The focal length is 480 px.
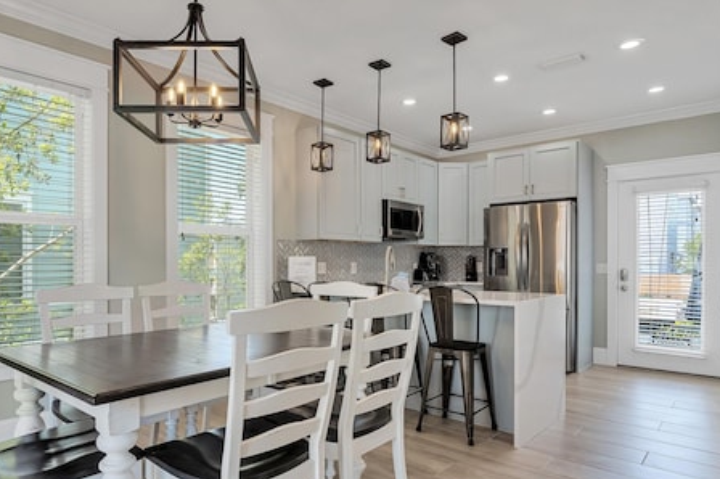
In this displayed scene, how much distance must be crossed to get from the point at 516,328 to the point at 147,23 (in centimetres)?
307

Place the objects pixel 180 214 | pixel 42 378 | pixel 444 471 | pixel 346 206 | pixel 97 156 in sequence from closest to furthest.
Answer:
pixel 42 378
pixel 444 471
pixel 97 156
pixel 180 214
pixel 346 206

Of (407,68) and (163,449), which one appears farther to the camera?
(407,68)

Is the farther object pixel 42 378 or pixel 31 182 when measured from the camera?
pixel 31 182

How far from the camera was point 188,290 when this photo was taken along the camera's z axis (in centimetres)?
285

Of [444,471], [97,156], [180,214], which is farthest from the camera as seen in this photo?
[180,214]

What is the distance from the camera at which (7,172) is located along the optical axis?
9.16ft

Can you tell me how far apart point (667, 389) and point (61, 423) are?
4.83 metres

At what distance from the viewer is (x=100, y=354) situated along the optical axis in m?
1.86

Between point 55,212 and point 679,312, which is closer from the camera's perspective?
point 55,212

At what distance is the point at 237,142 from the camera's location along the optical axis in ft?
7.26

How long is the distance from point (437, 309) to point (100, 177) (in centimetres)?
243

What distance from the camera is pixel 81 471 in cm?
142

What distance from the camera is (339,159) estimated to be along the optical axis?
4.85m

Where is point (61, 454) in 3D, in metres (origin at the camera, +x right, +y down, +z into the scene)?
(-1.04, 0.75, 1.53)

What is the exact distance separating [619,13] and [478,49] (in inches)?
34.1

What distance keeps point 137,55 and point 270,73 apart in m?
1.04

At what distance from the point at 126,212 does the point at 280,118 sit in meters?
1.80

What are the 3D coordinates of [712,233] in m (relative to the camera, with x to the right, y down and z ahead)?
(3.43, -0.03, 5.11)

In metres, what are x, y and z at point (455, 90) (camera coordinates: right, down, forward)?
(0.84, -1.32, 4.58)

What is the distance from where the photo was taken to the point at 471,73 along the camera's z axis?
4168 mm

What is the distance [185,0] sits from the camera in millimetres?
2901

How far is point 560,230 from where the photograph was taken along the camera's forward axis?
5.22 meters
